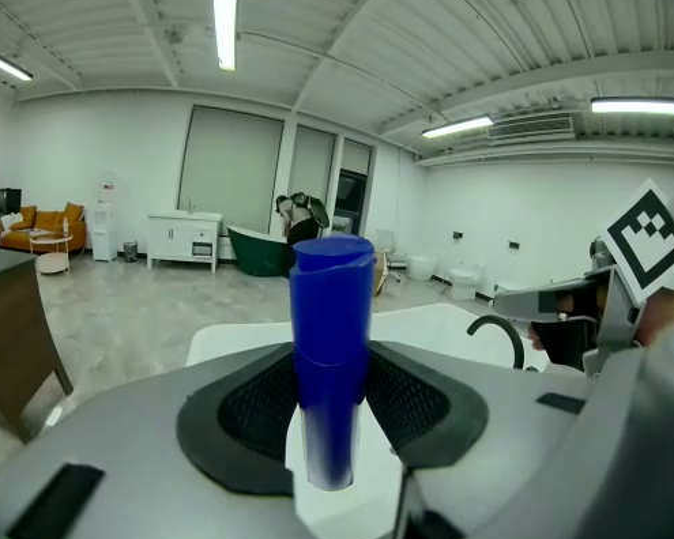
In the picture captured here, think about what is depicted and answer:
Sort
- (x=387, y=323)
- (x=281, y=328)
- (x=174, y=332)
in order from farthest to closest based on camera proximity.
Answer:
(x=174, y=332) > (x=387, y=323) > (x=281, y=328)

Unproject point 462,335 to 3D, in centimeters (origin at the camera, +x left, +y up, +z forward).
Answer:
(-76.5, -41.9, 114.6)

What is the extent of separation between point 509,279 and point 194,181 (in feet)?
17.624

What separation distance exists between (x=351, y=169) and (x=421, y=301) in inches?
110.37

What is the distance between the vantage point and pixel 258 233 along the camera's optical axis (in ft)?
9.601

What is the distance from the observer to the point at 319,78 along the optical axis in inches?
81.14

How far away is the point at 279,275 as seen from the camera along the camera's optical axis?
2.956m

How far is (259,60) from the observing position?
5.505 ft

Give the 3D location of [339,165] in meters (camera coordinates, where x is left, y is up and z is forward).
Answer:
(-0.059, 1.929, 3.492)

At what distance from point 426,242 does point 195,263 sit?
456.7 cm

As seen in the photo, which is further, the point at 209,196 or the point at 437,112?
the point at 209,196

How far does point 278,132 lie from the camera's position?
2.981m

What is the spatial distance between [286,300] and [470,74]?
3356 millimetres

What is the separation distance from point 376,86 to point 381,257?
7.788ft

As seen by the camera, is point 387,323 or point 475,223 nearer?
point 387,323

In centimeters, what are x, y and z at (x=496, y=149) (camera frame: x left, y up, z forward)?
(-254.9, 182.5, 243.9)

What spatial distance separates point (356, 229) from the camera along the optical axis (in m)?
4.246

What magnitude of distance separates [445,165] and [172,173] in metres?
5.206

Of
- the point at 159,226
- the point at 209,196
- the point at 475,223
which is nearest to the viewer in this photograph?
the point at 159,226

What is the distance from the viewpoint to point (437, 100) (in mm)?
2128

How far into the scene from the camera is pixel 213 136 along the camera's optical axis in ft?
8.397

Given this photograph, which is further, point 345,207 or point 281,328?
point 345,207

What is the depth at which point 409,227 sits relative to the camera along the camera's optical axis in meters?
4.462
